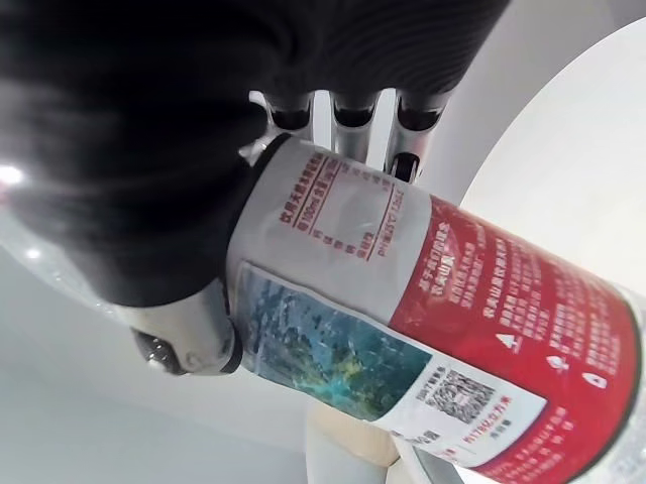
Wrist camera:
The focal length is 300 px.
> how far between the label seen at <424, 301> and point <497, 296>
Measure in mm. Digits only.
20
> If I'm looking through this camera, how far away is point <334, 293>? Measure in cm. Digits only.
7.6
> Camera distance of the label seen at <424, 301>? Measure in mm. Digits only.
77
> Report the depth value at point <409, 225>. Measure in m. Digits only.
0.083
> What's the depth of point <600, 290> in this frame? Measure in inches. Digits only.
3.5
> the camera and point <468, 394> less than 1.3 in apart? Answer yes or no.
no
